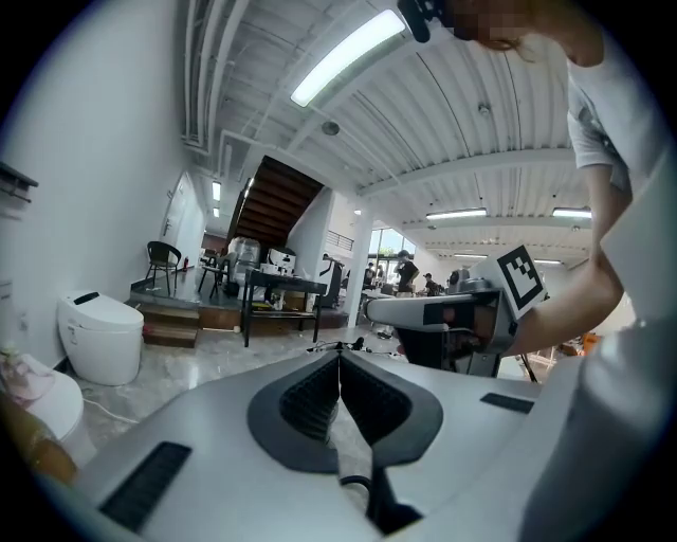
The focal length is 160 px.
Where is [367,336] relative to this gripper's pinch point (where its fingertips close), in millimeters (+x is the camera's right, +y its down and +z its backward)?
(547, 1144, -2727)

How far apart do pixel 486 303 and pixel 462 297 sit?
2.4 centimetres

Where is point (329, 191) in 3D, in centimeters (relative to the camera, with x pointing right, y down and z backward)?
(-17.0, -166.7, -308.6)

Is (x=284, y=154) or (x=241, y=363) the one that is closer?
(x=241, y=363)

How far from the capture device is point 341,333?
2.770 meters

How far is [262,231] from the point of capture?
3.717 metres

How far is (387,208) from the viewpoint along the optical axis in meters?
3.723

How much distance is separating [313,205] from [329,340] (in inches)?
111.31

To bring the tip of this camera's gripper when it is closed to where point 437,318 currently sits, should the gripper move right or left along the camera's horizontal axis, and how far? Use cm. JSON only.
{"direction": "right", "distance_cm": 8.4}

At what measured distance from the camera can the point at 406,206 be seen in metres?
3.463

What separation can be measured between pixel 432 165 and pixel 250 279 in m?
2.987

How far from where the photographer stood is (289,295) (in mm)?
2476

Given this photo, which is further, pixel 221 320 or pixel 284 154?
pixel 284 154

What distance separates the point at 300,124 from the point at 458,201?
315.4cm

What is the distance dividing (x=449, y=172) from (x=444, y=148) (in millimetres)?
343

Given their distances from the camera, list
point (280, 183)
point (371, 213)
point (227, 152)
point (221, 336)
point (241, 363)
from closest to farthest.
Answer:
point (241, 363)
point (221, 336)
point (227, 152)
point (280, 183)
point (371, 213)

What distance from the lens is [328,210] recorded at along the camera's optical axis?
299.9 centimetres

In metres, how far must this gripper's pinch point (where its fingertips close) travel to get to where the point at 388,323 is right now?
0.061

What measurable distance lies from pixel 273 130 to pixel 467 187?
10.871ft

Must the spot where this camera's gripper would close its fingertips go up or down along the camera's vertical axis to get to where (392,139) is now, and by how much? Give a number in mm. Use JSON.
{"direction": "up", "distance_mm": 1849}

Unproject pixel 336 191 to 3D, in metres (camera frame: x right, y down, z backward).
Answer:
(-0.017, -1.618, -2.997)

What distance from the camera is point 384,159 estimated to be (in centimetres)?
217.2

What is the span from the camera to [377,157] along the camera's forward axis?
7.067ft

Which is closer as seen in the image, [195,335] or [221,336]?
[195,335]

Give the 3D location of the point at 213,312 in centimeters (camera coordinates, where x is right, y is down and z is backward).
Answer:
(-158.9, 52.2, -171.0)

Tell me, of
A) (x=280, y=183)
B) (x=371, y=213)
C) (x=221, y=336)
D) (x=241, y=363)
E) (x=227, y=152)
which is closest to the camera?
(x=241, y=363)

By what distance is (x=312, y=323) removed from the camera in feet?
8.844
